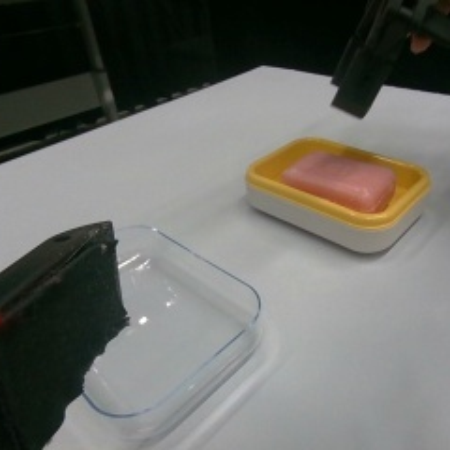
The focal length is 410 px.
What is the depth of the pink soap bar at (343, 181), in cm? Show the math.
Physical size ≈ 8.1 cm
Edges: (289, 168), (393, 194)
Size in the image = √((393 − 289)² + (194 − 168)²) = 107 px
Distance = focal length × physical size / size in the image = 410 × 8.1 / 107 = 31.0 cm
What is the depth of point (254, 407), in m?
0.20
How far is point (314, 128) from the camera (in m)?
0.49
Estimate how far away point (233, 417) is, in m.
0.20
